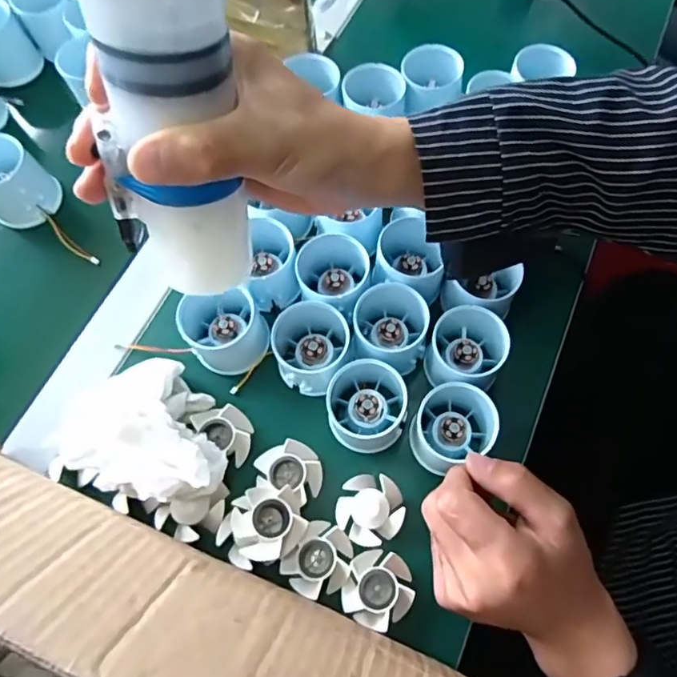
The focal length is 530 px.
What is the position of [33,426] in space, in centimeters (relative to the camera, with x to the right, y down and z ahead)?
(-21.5, 6.2, 40.8)

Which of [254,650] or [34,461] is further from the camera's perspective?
[34,461]

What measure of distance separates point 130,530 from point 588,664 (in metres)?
0.273

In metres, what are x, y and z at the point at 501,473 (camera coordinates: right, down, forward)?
(0.095, 0.077, 0.302)

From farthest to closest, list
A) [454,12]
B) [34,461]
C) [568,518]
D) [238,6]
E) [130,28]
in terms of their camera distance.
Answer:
1. [454,12]
2. [238,6]
3. [34,461]
4. [568,518]
5. [130,28]

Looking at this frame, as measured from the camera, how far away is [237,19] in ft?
1.468

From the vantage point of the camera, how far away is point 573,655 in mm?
309

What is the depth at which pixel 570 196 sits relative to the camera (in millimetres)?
305

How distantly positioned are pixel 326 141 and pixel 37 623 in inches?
9.97

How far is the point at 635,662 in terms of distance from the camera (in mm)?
299

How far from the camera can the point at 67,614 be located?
25.8 cm

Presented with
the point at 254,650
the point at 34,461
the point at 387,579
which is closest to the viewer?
the point at 254,650

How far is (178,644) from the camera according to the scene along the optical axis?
255 millimetres

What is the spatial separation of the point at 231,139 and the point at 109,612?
0.733 ft

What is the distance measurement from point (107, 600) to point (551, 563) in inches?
8.94

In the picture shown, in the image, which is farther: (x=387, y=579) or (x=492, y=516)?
(x=387, y=579)

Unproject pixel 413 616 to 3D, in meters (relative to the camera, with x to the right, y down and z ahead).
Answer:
(0.049, 0.175, 0.339)

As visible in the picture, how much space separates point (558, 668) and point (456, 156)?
308 millimetres

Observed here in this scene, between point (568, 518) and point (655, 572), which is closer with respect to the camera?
point (568, 518)

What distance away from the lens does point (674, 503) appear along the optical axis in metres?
0.477

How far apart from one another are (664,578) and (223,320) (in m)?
0.436

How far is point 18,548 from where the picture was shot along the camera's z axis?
28.0 centimetres

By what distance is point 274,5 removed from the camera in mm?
428
